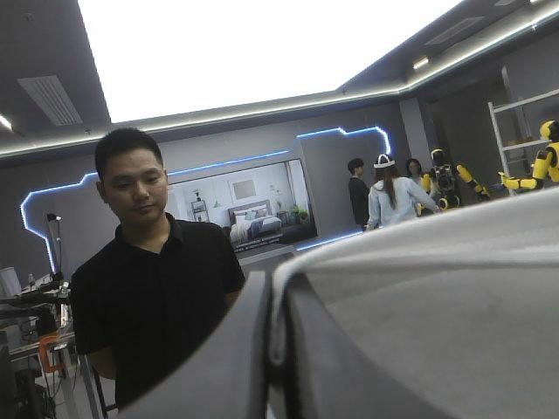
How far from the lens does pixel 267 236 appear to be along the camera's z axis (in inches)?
214.61

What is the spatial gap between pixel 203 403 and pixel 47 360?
8.374 ft

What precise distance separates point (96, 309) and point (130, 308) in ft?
0.297

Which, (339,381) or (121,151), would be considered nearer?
(339,381)

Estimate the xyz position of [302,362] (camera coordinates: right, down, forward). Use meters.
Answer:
(0.005, 0.030, 0.075)

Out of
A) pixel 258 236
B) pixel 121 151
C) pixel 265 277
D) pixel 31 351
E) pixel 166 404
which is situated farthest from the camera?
pixel 258 236

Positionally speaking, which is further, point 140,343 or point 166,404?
point 140,343

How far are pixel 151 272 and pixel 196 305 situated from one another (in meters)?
0.156

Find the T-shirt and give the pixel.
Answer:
(437, 315)

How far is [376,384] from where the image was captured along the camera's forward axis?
0.067 m

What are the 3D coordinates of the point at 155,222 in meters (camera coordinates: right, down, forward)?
(-0.327, 0.093, 1.173)

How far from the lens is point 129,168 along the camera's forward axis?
1.095 m

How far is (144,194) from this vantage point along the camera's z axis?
3.613 ft

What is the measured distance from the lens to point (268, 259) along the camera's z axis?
541.0cm

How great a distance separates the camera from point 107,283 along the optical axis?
1169mm

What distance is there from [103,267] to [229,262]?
0.362 m

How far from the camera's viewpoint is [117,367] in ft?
3.987

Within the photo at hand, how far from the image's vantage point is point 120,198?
110.2 centimetres
